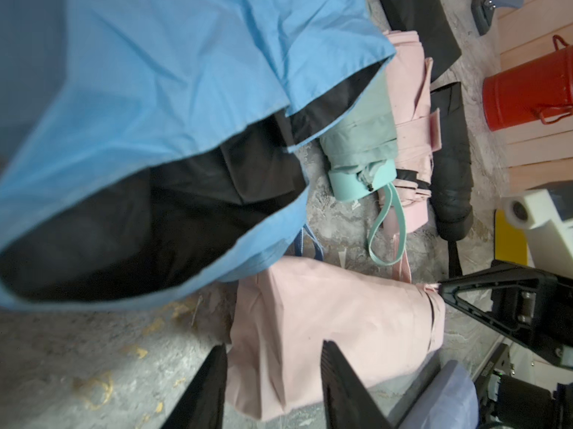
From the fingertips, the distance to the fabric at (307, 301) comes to 3.4 centimetres.
